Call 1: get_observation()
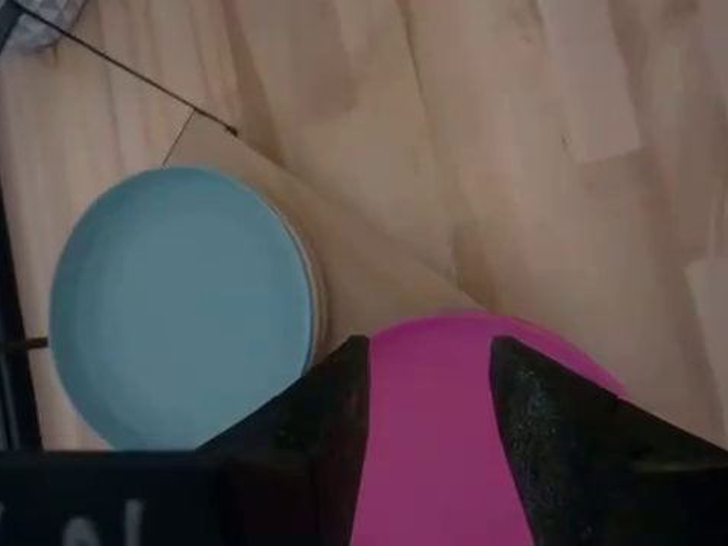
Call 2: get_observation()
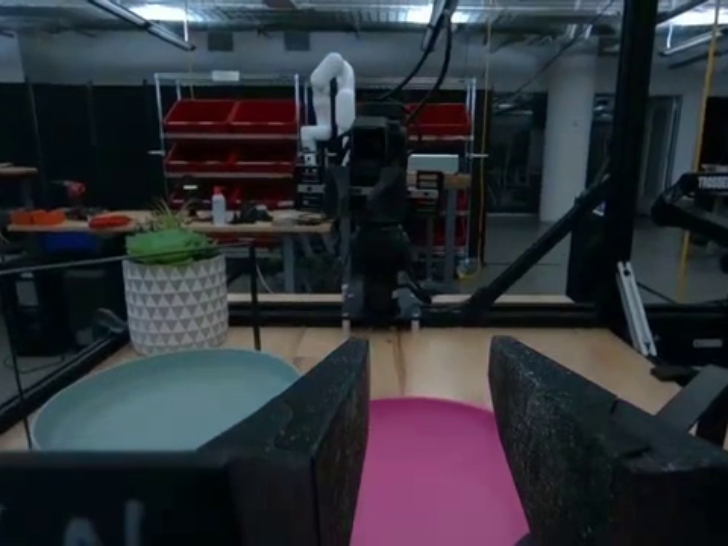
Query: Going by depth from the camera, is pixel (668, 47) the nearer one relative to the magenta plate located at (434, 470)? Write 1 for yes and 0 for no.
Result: 0
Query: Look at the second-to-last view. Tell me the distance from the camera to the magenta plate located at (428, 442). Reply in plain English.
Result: Somewhere near 26 cm.
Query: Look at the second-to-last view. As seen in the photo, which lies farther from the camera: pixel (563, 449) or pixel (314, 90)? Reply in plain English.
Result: It would be pixel (314, 90).
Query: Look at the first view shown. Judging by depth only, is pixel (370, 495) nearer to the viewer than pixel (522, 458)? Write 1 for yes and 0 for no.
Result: 0
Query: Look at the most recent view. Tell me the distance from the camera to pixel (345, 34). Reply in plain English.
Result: Pixel (345, 34) sits about 472 cm away.
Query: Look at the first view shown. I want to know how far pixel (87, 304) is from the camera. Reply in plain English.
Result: It's 34 cm away.
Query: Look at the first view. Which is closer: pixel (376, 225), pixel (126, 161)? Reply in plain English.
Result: Pixel (376, 225) sits closer.
